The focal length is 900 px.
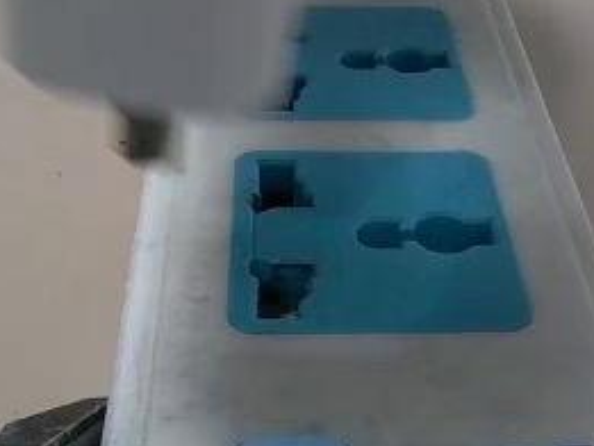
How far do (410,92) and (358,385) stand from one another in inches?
2.02

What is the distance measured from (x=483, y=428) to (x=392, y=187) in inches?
1.37

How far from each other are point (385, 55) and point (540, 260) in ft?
0.144

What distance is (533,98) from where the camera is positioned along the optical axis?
0.122 meters

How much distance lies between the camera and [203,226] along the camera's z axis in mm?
99

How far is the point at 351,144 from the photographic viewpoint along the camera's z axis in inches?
4.34

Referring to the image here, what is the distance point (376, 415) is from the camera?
0.259 ft

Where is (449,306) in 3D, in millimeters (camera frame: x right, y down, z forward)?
(15, 8, 89)

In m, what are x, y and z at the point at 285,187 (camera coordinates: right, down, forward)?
(-0.001, -0.004, 0.107)

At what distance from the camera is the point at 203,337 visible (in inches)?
3.40

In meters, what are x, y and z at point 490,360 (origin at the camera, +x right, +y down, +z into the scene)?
(0.018, 0.013, 0.084)

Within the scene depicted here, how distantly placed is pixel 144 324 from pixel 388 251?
0.088 feet

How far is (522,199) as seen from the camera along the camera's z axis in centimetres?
10.5

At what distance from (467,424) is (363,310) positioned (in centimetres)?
1.6

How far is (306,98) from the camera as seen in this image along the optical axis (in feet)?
0.388

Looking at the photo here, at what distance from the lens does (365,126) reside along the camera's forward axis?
114 millimetres

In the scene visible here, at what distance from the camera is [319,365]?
83 millimetres
